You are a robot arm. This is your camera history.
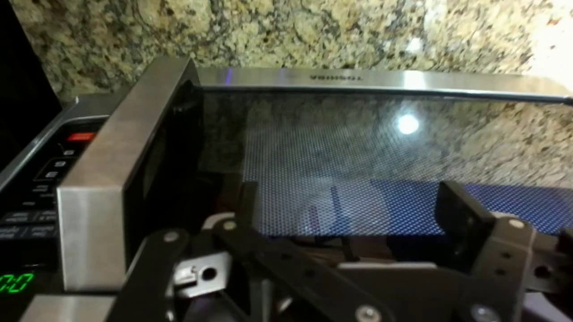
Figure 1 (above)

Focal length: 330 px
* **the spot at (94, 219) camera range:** 12 cm.
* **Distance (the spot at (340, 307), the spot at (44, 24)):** 38 cm.
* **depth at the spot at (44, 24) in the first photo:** 31 cm.
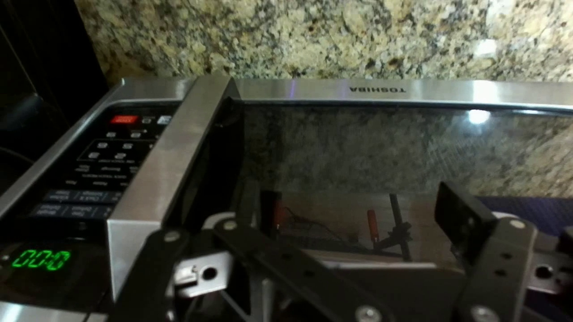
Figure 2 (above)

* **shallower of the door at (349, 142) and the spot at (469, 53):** The door at (349, 142).
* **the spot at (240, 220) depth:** 12 cm.
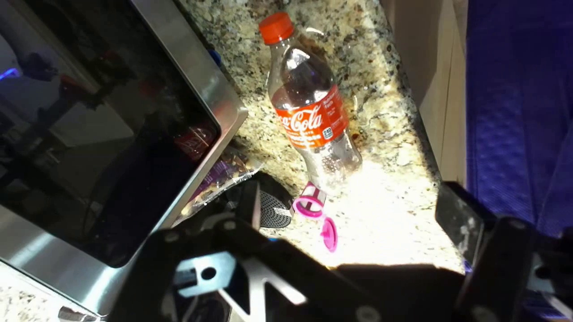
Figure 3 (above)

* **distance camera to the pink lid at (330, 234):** 47 cm.
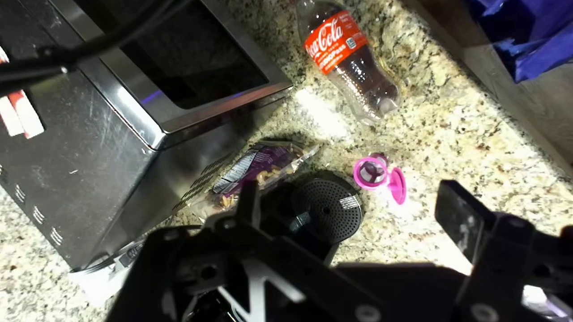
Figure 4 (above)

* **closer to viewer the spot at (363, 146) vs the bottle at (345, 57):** The bottle at (345, 57).
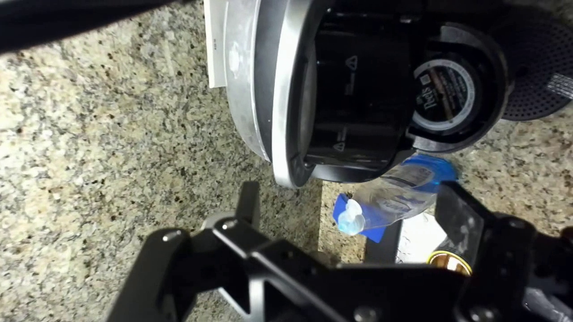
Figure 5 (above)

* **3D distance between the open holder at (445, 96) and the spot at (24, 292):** 48 cm.
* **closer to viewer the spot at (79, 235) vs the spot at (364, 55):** The spot at (364, 55).
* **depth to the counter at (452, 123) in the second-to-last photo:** 45 cm.
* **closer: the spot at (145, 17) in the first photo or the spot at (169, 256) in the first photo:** The spot at (169, 256) in the first photo.
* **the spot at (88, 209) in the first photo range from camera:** 12 cm.
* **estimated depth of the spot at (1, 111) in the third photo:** 23 cm.
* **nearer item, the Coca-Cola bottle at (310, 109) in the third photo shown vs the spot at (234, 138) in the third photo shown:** The Coca-Cola bottle at (310, 109) in the third photo shown.
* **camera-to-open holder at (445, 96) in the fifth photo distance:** 24 cm.
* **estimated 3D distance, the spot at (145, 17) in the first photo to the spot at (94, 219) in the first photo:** 25 cm.
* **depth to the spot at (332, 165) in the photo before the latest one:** 56 cm.
